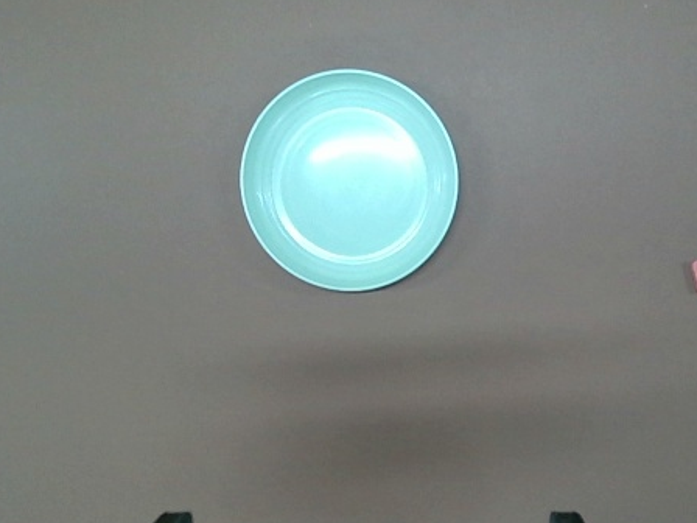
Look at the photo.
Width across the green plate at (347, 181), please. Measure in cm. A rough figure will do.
20 centimetres.

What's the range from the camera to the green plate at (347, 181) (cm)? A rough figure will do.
56 centimetres.

